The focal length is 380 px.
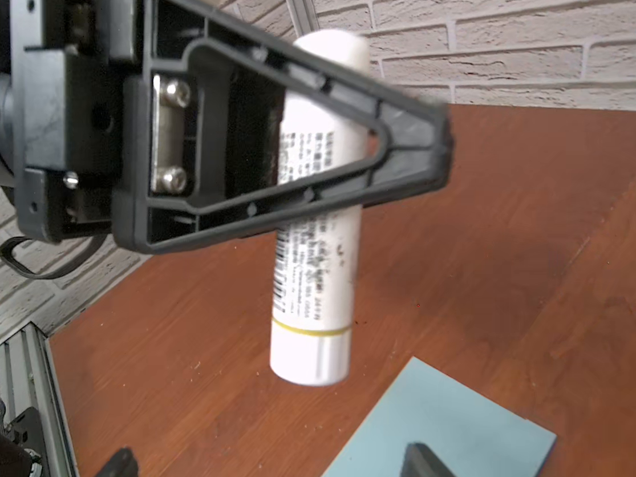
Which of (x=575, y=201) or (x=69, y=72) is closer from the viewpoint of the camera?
(x=69, y=72)

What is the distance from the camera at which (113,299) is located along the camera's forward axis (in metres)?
0.570

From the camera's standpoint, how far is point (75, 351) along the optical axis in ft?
1.648

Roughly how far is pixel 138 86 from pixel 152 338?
44.7 cm

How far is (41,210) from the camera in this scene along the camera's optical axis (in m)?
0.090

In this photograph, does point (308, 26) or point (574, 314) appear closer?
point (574, 314)

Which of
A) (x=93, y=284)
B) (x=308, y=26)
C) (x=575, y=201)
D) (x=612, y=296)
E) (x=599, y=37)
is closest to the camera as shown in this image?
(x=612, y=296)

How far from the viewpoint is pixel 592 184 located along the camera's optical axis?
44.3 centimetres

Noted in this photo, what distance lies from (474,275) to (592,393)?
0.131m

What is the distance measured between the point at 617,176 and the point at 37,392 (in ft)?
2.357

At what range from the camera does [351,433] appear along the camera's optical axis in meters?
0.315

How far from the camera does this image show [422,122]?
0.090m

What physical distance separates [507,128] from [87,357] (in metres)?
0.648

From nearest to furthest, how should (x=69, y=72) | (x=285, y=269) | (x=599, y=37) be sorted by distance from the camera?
(x=69, y=72) < (x=285, y=269) < (x=599, y=37)

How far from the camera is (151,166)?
0.317 ft

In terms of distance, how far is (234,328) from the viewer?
0.442 meters

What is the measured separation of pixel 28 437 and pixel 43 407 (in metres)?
0.043

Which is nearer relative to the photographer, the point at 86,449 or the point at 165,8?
the point at 165,8

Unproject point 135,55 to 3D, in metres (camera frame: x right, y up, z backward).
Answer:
(-0.046, 0.043, -0.092)

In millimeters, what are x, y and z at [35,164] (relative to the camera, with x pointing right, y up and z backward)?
(-71, 17, -88)

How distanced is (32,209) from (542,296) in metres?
0.381

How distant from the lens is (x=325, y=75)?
0.093m

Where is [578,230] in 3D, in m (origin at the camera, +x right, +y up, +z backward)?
(0.243, 0.006, -0.402)
